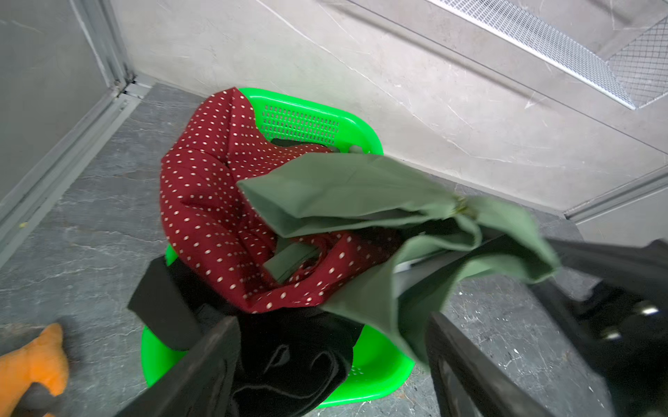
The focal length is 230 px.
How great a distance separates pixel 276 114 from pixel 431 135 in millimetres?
344

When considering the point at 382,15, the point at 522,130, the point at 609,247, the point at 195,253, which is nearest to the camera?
the point at 609,247

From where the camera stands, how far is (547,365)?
0.411 m

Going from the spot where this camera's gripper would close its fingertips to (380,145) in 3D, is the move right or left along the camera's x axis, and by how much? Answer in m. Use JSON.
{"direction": "right", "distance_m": 0.081}

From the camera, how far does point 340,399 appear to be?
22.0 centimetres

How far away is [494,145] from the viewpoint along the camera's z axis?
537 millimetres

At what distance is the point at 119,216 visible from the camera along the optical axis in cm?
31.0

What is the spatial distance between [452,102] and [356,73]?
20.0cm

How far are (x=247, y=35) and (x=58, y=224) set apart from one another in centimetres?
36.3

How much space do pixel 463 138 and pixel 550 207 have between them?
41.8 centimetres

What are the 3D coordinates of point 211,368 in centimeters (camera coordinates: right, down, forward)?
(-3.7, 4.8, 7.1)

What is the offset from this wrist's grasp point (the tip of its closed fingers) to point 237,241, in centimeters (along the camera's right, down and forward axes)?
(-9.7, -1.1, 14.0)

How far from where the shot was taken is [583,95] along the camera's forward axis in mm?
434

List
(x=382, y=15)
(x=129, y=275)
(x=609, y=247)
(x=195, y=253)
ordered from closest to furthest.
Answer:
(x=609, y=247), (x=195, y=253), (x=129, y=275), (x=382, y=15)

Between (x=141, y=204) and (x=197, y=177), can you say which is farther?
(x=141, y=204)

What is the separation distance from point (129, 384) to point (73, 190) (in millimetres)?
241

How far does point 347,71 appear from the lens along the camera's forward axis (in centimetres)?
43.1

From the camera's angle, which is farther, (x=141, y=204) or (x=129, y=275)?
(x=141, y=204)

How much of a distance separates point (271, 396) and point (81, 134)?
481 millimetres

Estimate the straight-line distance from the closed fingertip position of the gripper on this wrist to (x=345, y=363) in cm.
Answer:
14.7

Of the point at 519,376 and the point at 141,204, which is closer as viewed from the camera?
the point at 141,204

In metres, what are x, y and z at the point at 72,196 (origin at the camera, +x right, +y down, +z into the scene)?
(-0.339, -0.003, 0.302)

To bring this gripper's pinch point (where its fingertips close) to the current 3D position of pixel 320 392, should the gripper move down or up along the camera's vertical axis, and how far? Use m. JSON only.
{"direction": "down", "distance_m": 0.100}

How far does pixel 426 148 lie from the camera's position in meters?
0.557

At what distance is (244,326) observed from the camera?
0.207 m

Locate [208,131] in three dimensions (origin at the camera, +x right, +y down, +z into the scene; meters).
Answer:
(-0.166, -0.085, 0.310)

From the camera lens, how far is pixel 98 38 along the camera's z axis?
39.4cm
